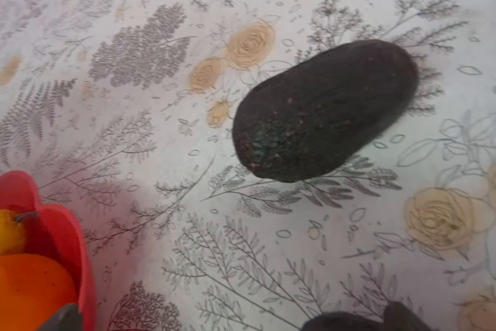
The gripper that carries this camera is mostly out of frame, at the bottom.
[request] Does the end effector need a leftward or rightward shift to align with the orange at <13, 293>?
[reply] Left
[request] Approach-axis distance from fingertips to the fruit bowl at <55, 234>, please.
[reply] 104 mm
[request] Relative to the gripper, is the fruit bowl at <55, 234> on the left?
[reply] Yes
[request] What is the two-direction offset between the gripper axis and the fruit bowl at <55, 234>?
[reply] Left: 114 mm, then down: 64 mm
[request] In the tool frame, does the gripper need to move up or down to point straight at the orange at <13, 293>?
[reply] Down
